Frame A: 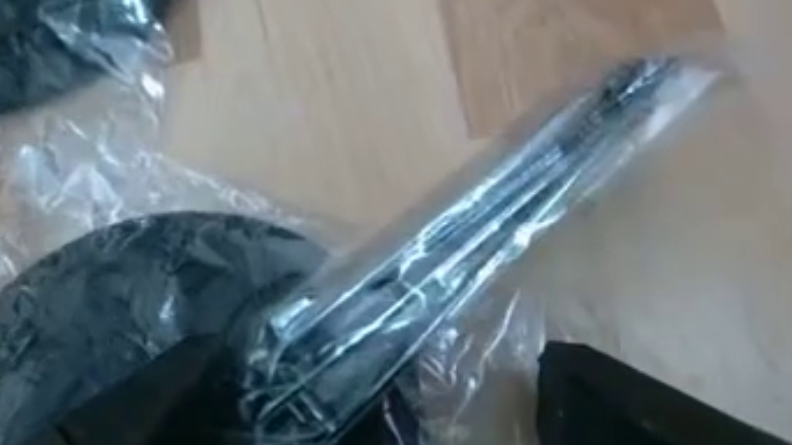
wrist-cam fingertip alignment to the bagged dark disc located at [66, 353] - 4.5 cm to the left, 0.2 cm up
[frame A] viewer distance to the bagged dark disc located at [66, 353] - 10.7 cm
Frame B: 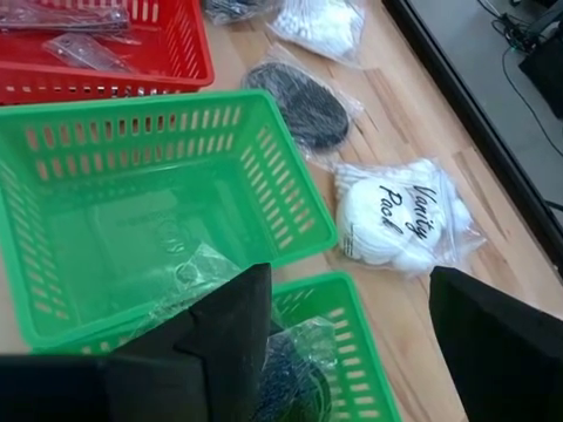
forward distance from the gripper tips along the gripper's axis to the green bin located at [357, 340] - 7.4 cm
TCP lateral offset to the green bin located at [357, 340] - 1.3 cm to the right
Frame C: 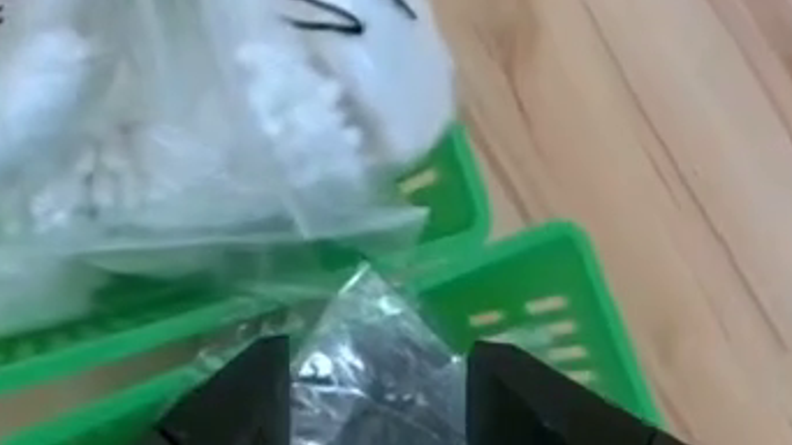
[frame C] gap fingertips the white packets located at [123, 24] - 7.4 cm
